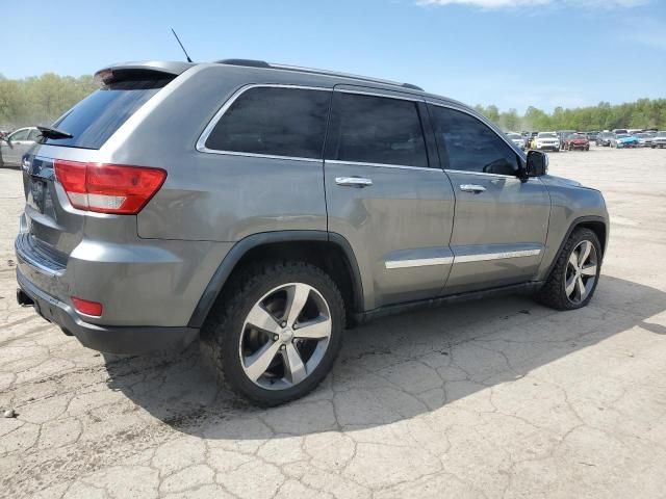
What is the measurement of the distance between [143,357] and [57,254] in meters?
1.17

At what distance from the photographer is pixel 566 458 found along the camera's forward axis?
246 cm

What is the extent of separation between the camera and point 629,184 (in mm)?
17234

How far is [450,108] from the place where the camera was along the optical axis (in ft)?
12.0

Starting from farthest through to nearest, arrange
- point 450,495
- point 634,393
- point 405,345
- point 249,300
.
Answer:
point 405,345, point 634,393, point 249,300, point 450,495

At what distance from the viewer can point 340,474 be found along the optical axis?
2299 mm

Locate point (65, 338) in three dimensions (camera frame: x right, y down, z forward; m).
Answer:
(-1.98, 0.66, 3.70)

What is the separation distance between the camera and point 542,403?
2.97m

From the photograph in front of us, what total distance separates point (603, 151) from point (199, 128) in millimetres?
56942

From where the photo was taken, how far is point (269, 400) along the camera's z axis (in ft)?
9.20

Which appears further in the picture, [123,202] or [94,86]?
[94,86]

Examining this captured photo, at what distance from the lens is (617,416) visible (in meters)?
2.86

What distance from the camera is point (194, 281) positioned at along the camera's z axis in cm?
243

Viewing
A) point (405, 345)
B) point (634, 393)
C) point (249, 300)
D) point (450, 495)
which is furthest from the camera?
point (405, 345)

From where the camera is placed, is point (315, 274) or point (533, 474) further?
point (315, 274)

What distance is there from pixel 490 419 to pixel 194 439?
1604mm

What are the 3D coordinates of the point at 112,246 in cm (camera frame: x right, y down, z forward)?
(-100, -1, 228)

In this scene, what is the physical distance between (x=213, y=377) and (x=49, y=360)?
4.38 feet

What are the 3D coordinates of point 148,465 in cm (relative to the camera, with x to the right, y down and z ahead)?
(-86, 100, 232)

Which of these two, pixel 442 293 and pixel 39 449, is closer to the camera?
pixel 39 449

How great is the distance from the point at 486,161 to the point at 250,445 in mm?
2646

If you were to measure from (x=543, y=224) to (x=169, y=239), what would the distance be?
10.2 feet

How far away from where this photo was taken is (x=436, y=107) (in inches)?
141
